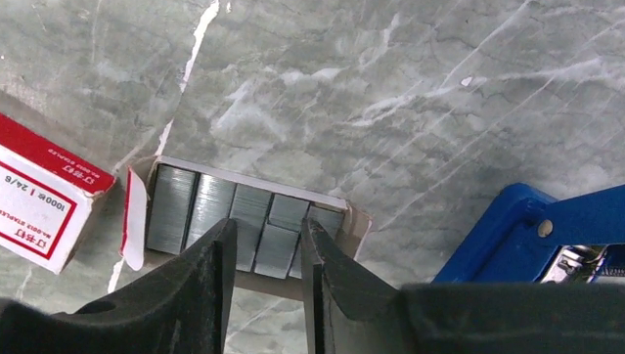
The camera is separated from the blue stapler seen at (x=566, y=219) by 13cm.
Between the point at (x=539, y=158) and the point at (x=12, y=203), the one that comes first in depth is the point at (x=12, y=203).
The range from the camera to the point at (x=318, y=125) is 15cm.
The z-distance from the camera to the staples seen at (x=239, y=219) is 15cm.
